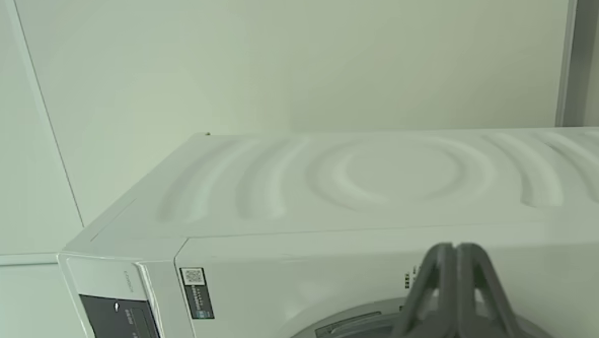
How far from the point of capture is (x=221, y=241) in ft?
1.744

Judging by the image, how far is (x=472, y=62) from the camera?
993 mm

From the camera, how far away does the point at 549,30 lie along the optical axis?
955 millimetres

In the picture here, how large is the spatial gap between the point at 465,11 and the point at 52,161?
2.848ft

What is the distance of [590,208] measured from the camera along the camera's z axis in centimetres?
50.5

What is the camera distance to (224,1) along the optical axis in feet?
3.290

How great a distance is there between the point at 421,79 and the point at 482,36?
0.497 ft

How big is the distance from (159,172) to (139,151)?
437mm

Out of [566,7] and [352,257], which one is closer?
[352,257]

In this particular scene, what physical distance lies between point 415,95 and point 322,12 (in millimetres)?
238

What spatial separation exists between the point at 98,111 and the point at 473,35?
743 mm

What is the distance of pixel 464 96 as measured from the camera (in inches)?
40.19

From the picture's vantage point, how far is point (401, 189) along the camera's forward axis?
0.587 m

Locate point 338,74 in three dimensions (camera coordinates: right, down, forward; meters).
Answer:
(0.078, -0.187, 1.030)

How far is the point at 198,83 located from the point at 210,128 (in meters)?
0.089

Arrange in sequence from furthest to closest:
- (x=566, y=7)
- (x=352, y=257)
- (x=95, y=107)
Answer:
(x=95, y=107)
(x=566, y=7)
(x=352, y=257)

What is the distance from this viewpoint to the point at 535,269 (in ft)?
1.566

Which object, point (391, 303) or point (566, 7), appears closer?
point (391, 303)

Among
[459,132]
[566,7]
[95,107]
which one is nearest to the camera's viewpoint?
[459,132]

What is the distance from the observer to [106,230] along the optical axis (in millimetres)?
578

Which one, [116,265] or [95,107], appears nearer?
[116,265]

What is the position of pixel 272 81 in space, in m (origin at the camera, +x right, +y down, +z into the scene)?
(-0.048, -0.169, 1.046)

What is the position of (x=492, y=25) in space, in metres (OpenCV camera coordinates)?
(0.377, -0.289, 0.965)
